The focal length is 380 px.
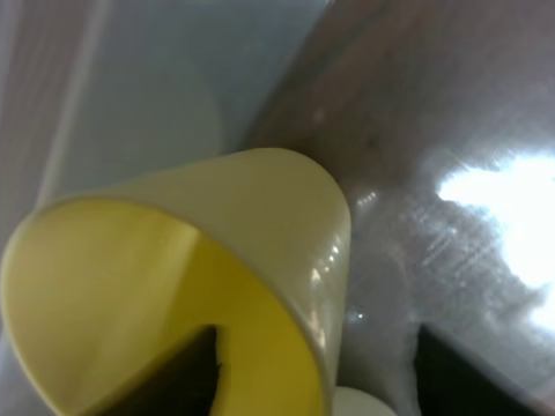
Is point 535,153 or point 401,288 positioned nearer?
point 535,153

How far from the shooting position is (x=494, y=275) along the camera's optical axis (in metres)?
0.134

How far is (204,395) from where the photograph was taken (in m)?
0.087

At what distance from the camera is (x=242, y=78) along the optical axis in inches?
5.54

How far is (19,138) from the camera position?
194 millimetres

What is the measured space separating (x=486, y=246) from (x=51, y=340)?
138mm

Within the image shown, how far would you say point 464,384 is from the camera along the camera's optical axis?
62mm

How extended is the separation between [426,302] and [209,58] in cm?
12.7

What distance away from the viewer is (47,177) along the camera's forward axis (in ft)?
0.647

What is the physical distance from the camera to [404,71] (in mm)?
120

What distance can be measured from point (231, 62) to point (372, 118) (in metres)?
0.056

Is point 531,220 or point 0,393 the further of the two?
point 0,393

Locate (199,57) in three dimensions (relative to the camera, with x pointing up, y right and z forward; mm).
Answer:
(57, -29, 143)

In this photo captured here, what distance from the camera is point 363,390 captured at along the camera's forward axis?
0.177 metres

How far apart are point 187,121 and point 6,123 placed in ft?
0.339

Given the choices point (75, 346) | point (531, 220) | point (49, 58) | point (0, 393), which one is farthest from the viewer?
point (0, 393)

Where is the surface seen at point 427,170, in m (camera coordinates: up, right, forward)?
(0.013, 0.053, 0.129)
